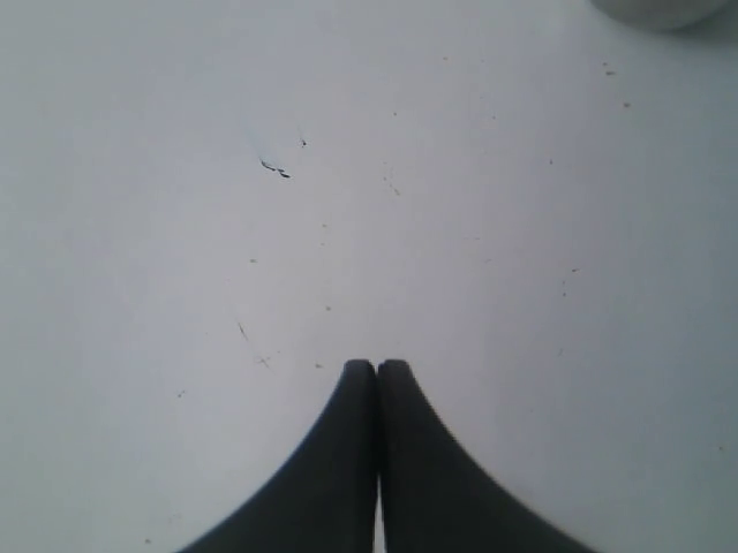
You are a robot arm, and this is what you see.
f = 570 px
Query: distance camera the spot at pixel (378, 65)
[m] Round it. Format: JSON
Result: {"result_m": 0.25}
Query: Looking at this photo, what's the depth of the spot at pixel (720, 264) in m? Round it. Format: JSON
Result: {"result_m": 0.22}
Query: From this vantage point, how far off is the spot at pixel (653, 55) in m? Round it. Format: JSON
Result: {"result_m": 0.23}
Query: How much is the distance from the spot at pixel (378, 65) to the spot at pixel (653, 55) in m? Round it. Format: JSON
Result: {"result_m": 0.11}
